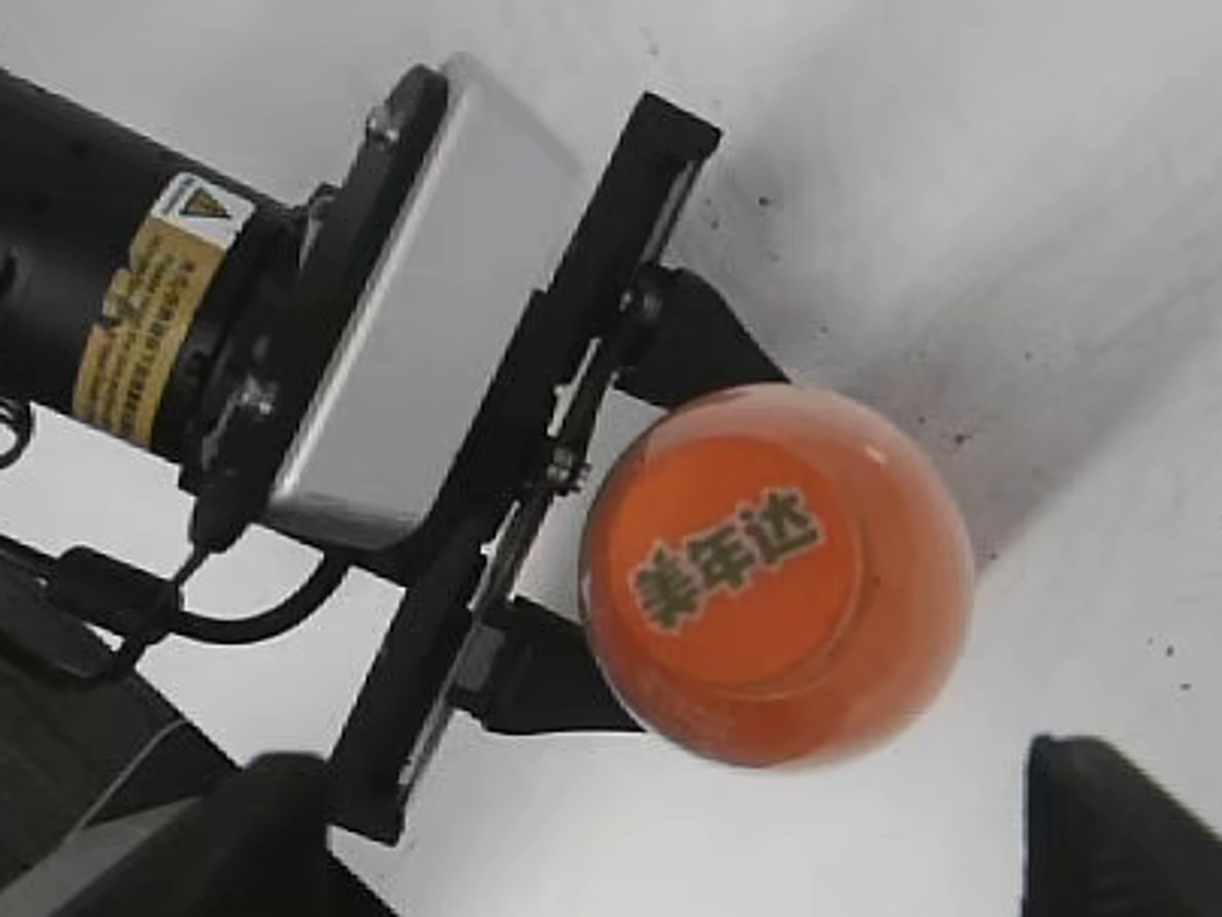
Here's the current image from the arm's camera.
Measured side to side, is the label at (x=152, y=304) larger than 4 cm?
nope

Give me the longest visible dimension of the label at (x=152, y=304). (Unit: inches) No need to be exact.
Taking its longest dimension, the label at (x=152, y=304) measures about 2 in.

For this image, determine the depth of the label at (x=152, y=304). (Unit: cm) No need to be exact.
The distance from the camera to the label at (x=152, y=304) is 27 cm.

